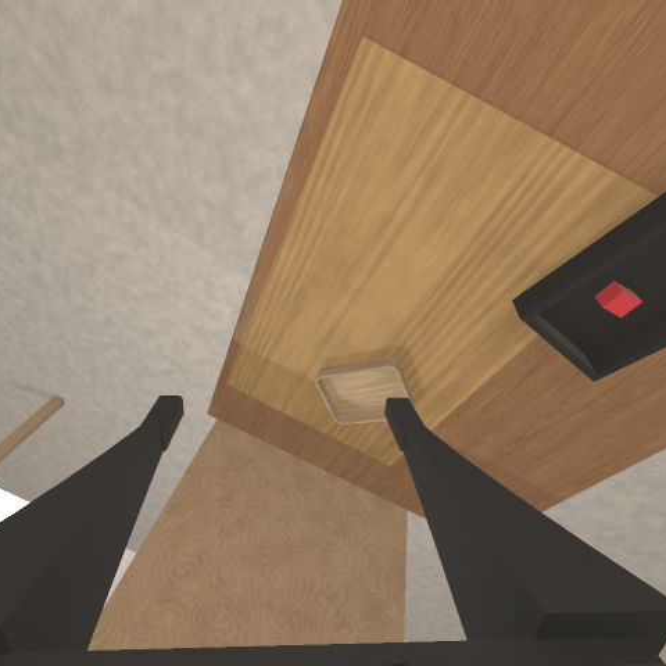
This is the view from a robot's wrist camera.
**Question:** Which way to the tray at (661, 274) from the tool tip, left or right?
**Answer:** Right

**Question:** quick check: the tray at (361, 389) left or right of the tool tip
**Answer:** Right

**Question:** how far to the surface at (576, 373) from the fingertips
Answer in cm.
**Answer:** Around 42.9 cm

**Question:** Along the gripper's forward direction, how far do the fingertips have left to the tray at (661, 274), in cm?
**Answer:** Around 19.3 cm

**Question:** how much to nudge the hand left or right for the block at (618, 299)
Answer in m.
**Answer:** Right: 0.313 m

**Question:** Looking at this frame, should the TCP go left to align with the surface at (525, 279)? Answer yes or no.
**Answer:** No

